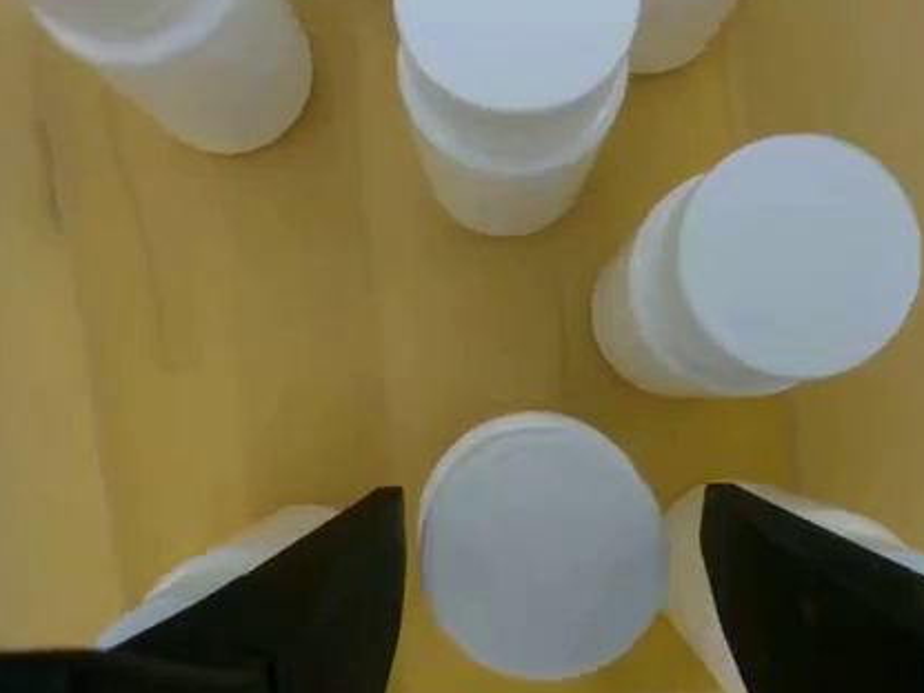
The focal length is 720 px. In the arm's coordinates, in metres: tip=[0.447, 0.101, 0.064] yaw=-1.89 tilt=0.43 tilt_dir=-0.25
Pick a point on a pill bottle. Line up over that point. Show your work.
Pill bottle: at (538, 540)
Where the gripper would land: (563, 520)
Gap right in the picture ~ -0.004 m
Gap up in the picture ~ -0.003 m
Picture right, in the arm's axes = (cos(yaw), sin(yaw)) = (cos(-1.89), sin(-1.89)) = (-0.314, -0.949)
Picture up, in the arm's axes = (-sin(yaw), cos(yaw)) = (0.949, -0.314)
Move = gap right * picture right + gap up * picture up = -0.004 * (-0.314, -0.949) + (-0.003) * (0.949, -0.314) = (-0.002, 0.005) m
Goal = tip + move = (0.447, 0.101) + (-0.002, 0.005) = (0.445, 0.106) m
Length of the move = sqrt((-0.002)**2 + 0.005**2) = 0.005 m
Lined up before moving (within 0.02 m)? 0.005 < 0.02, so yes
